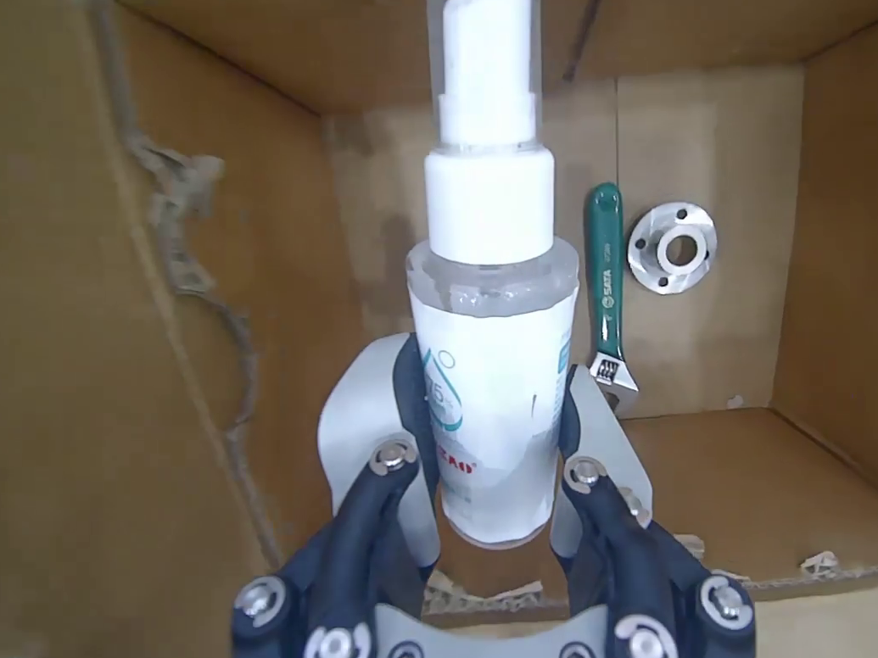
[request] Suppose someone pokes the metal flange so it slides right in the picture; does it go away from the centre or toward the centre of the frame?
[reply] away from the centre
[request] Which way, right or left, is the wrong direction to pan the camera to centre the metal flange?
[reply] left
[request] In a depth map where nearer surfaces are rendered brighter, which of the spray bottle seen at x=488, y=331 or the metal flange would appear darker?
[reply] the metal flange
